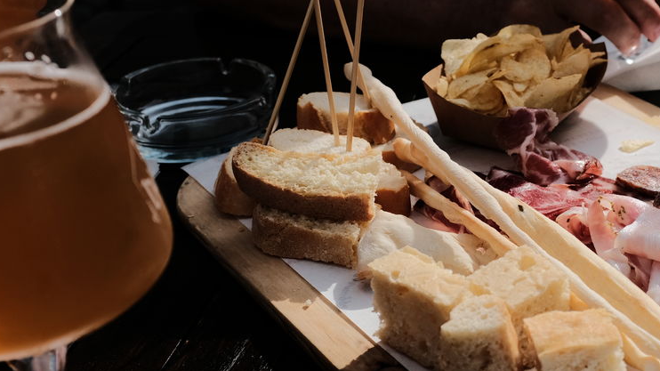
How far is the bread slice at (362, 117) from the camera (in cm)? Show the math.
Edges: (296, 104), (393, 127)
Physical size ≈ 6.4 cm
Size in pixels = √((393 − 296)² + (127 − 104)²) = 100 px
Focal length ≈ 1400 px
Depth = focal length × physical size / size in pixels = 1400 × 6.4 / 100 = 89.6 cm
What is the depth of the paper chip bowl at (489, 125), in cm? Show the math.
Edges: (429, 100), (607, 55)
Physical size ≈ 11.8 cm
Size in pixels = √((607 − 429)² + (100 − 55)²) = 184 px
Depth = focal length × physical size / size in pixels = 1400 × 11.8 / 184 = 89.8 cm
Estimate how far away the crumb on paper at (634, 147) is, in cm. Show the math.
Edges: (619, 146), (652, 144)
Physical size ≈ 2.1 cm
Size in pixels = √((652 − 619)² + (146 − 144)²) = 33 px
Depth = focal length × physical size / size in pixels = 1400 × 2.1 / 33 = 89.1 cm
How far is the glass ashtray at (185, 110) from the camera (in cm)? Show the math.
Edges: (126, 122), (276, 79)
Physical size ≈ 10.4 cm
Size in pixels = √((276 − 126)² + (122 − 79)²) = 156 px
Depth = focal length × physical size / size in pixels = 1400 × 10.4 / 156 = 93.3 cm
